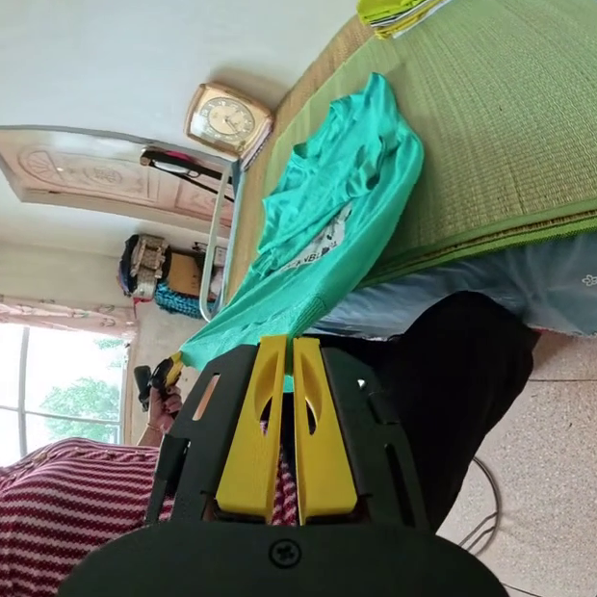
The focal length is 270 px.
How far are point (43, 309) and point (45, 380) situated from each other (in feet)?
2.716

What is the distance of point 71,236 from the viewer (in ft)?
7.079

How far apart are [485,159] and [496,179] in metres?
0.039

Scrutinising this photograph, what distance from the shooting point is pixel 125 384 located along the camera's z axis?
8.221 feet

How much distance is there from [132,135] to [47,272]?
7.111 feet

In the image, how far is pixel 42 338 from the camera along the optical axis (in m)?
2.158

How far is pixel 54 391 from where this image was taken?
2.139 metres

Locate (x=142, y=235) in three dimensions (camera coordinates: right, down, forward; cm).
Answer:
(-136.2, -60.2, 215.3)

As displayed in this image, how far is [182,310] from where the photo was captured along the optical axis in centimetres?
267.7

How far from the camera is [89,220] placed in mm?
1940

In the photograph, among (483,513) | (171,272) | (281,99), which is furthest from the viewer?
(171,272)

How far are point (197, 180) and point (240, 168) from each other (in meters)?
0.329

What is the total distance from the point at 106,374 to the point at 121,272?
132.9 centimetres

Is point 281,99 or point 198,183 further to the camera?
point 198,183

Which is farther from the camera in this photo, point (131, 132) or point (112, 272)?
point (112, 272)

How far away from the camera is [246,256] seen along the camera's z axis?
100.4cm

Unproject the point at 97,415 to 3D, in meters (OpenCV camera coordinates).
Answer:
(-2.319, 1.255, 2.367)

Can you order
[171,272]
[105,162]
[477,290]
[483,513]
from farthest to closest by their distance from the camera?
[171,272], [105,162], [483,513], [477,290]

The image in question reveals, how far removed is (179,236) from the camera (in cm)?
228.4

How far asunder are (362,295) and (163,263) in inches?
89.01

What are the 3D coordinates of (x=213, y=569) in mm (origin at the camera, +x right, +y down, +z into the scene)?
(-16, 50, 32)

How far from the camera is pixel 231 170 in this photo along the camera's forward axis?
1358 mm

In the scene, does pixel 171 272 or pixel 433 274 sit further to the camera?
pixel 171 272
